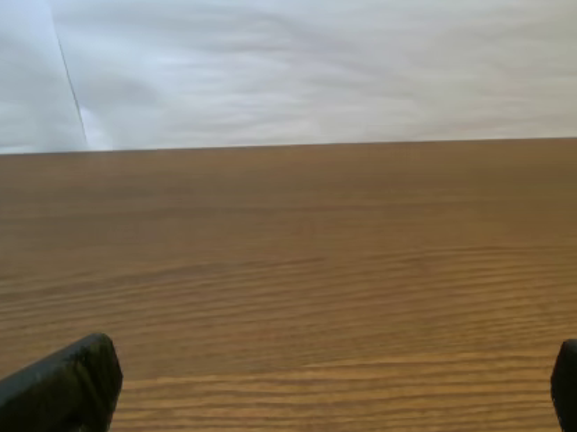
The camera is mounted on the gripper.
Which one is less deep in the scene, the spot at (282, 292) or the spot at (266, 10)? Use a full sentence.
Depth-wise, of the spot at (282, 292) and the spot at (266, 10), the nearer is the spot at (282, 292).
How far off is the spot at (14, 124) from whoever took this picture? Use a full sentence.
From the lens, the spot at (14, 124) is about 614 mm away.
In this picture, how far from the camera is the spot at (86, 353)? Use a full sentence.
The estimated depth of the spot at (86, 353) from the camera is 93 mm.
